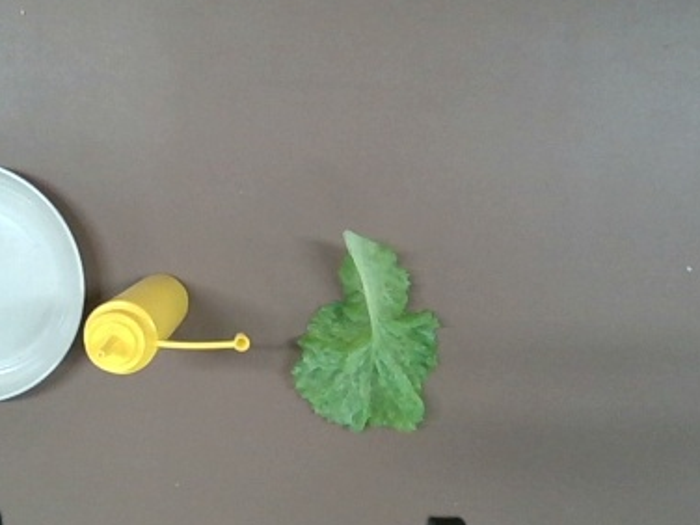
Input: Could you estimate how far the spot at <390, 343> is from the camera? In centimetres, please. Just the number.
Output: 58.0
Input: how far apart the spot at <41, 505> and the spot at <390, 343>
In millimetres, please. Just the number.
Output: 332
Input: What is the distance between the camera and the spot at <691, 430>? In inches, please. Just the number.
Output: 24.7
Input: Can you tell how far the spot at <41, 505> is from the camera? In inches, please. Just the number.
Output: 23.4
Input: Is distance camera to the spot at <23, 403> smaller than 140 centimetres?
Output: yes
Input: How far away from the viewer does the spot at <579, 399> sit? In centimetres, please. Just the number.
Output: 61.8
